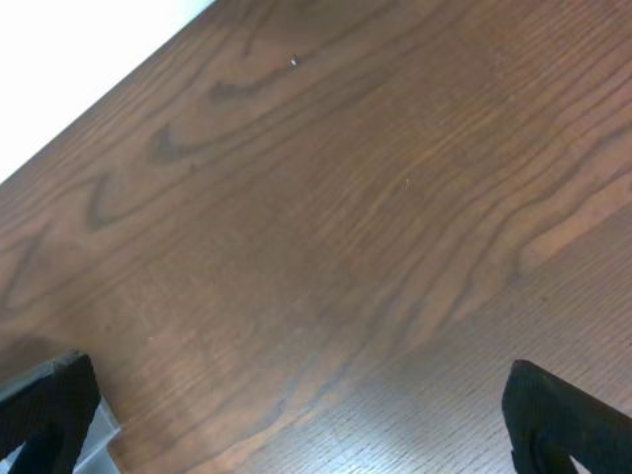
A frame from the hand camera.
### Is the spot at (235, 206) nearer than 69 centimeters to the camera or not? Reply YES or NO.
YES

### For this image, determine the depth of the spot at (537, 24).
34.8 centimeters

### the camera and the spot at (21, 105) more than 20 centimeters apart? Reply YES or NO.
YES

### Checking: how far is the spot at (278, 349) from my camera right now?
36.7 centimeters

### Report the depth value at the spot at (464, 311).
34.8 centimeters

